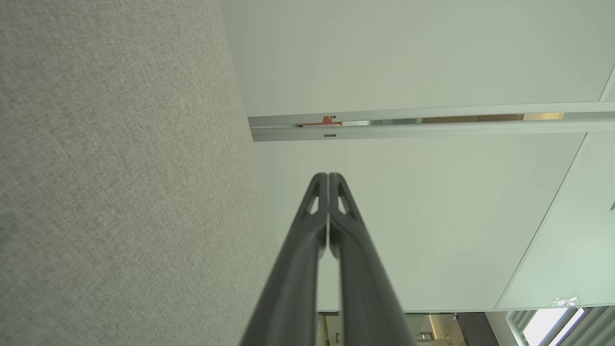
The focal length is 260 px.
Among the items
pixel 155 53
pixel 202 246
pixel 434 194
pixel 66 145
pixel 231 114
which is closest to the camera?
pixel 66 145

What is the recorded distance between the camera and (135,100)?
0.18 meters

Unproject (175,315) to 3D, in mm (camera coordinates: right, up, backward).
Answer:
(-110, -119, -219)

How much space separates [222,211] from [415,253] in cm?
77.7

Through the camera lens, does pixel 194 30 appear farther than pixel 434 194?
No

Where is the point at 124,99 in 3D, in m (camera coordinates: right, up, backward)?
(-0.122, 0.049, -0.173)

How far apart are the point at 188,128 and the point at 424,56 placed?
0.57 metres

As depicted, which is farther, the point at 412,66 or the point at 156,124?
the point at 412,66

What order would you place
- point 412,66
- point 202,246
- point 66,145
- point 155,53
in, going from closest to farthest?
point 66,145, point 155,53, point 202,246, point 412,66

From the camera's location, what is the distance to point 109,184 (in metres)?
0.16

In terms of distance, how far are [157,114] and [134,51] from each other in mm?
45

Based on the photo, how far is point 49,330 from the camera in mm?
130

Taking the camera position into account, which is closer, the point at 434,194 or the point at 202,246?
the point at 202,246

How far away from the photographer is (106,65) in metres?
0.16

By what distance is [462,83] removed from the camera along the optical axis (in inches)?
24.00

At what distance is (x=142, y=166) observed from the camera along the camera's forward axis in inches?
7.39

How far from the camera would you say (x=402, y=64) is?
0.60 metres

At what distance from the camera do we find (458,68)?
59.2 centimetres

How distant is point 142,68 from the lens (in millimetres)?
188

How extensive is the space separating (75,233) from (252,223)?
26.0 centimetres

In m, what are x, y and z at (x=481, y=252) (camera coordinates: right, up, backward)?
(0.601, -0.277, -0.858)

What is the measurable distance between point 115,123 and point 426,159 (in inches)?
27.93

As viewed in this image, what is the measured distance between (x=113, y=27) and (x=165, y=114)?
67 millimetres
